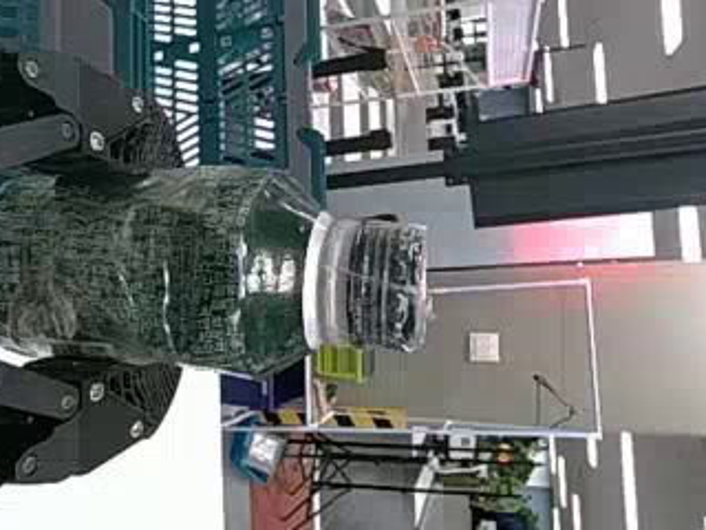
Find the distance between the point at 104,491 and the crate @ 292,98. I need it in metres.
0.50 meters
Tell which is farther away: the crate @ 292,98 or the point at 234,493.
The point at 234,493
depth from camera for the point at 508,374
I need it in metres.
2.08 meters
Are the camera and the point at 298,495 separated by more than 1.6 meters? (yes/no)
Yes
